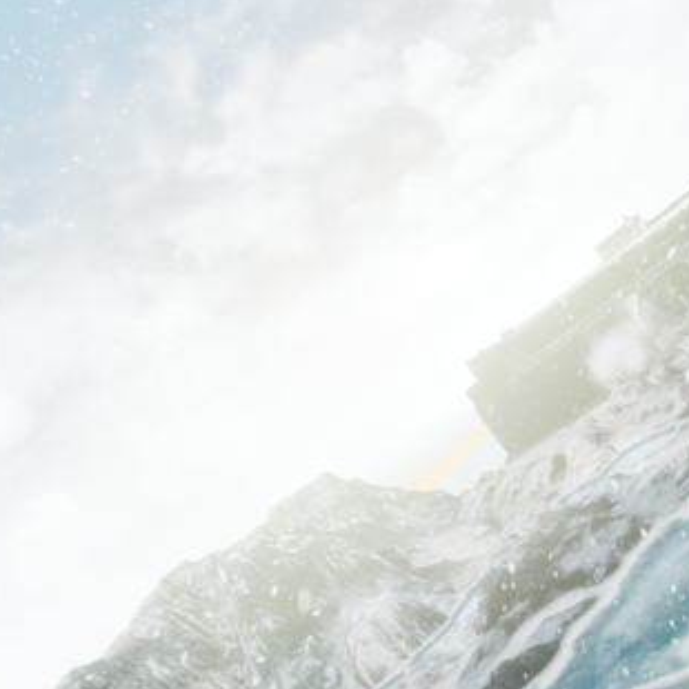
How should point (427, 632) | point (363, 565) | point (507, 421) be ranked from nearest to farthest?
point (427, 632) < point (363, 565) < point (507, 421)

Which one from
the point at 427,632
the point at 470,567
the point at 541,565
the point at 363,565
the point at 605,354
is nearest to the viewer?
the point at 541,565

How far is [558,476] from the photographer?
25.3m

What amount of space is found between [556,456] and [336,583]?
9222 mm

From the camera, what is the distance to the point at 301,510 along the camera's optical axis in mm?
31654

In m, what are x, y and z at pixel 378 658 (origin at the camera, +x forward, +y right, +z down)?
(19.74, 1.04, 8.56)

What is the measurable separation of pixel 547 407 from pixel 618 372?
12.0 ft

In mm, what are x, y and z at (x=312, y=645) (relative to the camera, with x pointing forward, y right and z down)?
(22862, -887, 9424)

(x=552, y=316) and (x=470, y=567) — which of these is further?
(x=552, y=316)

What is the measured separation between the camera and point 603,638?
13078 mm

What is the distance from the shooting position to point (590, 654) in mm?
12807

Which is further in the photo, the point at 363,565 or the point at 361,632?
the point at 363,565

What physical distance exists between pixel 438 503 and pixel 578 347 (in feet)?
29.8

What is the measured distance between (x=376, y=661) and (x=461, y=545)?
23.5 feet

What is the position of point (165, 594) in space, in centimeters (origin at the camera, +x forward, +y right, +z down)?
(2895, -685, 977)

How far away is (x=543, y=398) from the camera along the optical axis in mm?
31536

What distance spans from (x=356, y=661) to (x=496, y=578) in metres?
5.46

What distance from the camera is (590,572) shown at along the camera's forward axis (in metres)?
15.2

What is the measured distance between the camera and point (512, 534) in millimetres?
23558

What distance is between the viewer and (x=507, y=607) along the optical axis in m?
16.5

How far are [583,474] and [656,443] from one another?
2.69 m

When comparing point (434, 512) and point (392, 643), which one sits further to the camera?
point (434, 512)

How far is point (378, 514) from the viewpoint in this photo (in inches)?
1206
